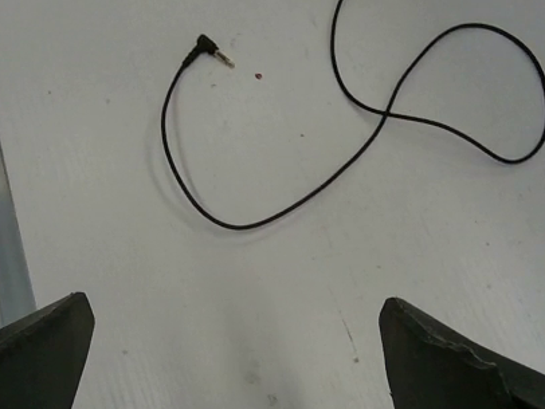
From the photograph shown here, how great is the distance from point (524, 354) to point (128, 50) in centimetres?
29.0

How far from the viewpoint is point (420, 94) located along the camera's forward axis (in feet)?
1.066

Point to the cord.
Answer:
(230, 227)

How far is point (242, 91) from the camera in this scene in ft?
1.071

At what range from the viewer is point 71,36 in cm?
34.3

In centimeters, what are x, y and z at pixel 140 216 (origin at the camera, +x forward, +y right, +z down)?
(29.6, -7.5, 0.7)

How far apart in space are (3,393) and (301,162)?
0.231 m

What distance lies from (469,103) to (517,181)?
0.055 metres

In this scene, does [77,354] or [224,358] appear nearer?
[77,354]

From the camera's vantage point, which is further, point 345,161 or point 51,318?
point 345,161

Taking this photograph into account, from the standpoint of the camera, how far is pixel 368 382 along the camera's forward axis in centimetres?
26.2

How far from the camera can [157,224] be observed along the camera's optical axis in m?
0.294

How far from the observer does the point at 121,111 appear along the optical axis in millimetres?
322

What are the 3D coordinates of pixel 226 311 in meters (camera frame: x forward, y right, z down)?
(0.275, -0.025, 0.057)

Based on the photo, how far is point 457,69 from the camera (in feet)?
1.087

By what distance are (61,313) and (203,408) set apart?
15.2cm

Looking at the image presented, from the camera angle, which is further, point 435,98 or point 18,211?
point 435,98

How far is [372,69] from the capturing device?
1.089 ft
